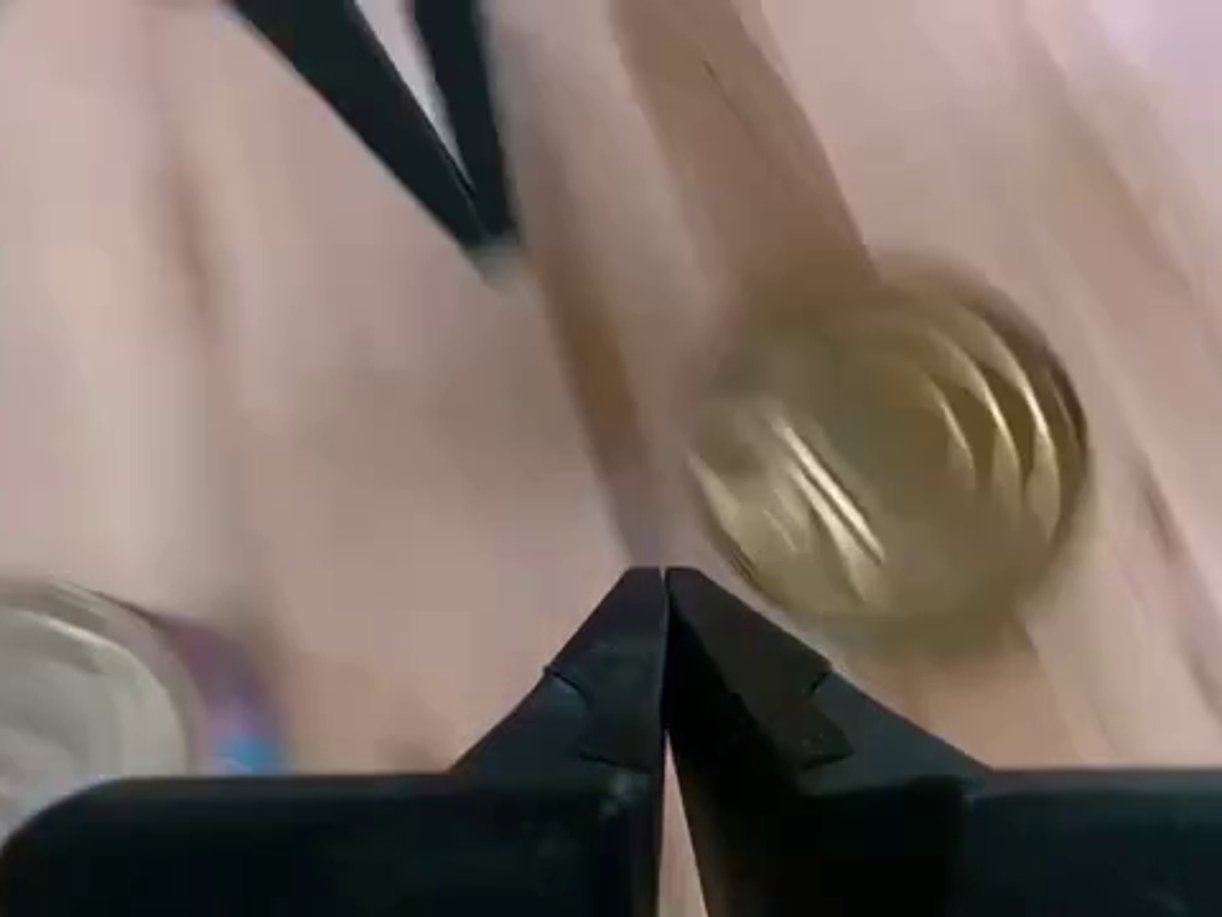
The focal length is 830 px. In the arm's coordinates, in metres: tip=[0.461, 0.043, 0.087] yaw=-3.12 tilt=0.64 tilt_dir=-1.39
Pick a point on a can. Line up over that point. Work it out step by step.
Can: pixel (14, 691)
Going straight down, the gripper lands at: (681, 643)
Error right in the picture ≈ -0.134 m
Error up in the picture ≈ -0.012 m
Picture right, in the arm's axes = (cos(yaw), sin(yaw)) = (cos(-3.12), sin(-3.12)) = (-1.000, -0.022)
Picture up, in the arm's axes = (-sin(yaw), cos(yaw)) = (0.022, -1.000)
Move = error right * picture right + error up * picture up = -0.134 * (-1.000, -0.022) + (-0.012) * (0.022, -1.000) = (0.134, 0.015) m
Target = tip + move = (0.461, 0.043) + (0.134, 0.015) = (0.595, 0.058) m
Distance to move = sqrt(0.134^2 + 0.015^2) = 0.135 m
Lined up before the move (within 0.02 m)? 0.135 >= 0.02, so no
